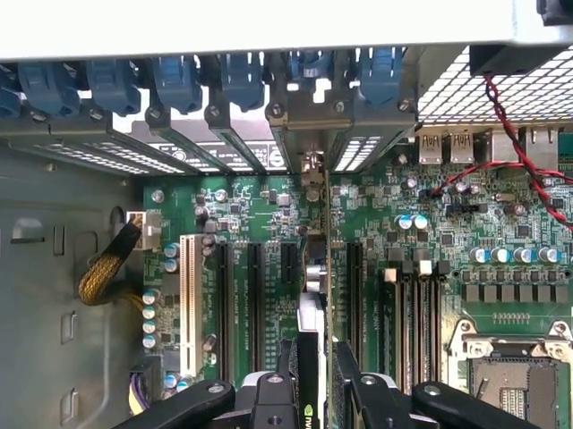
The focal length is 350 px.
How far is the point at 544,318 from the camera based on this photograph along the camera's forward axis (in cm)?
21.3

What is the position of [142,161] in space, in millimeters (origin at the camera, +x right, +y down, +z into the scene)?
(-72, -29, 176)

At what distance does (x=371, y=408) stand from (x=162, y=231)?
177 mm

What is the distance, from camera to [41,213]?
6.00 inches

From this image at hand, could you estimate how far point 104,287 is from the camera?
16.3cm

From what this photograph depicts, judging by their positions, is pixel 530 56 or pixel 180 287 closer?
pixel 530 56

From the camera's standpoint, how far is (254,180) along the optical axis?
0.742 feet

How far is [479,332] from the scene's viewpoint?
21.5 centimetres

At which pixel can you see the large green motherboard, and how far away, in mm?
[242,215], 226 mm

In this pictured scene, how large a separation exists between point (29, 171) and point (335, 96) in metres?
0.13

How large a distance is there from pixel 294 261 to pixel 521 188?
5.82 inches

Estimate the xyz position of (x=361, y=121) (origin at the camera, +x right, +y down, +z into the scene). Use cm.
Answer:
(2.4, -3.1, 11.4)

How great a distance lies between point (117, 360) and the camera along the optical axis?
21.0cm

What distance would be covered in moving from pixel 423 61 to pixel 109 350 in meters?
0.21

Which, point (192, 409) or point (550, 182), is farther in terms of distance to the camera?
point (550, 182)

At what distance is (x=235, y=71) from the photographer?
0.337 ft

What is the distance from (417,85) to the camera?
0.11m

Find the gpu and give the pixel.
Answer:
(315, 296)

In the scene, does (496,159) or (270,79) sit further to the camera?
(496,159)
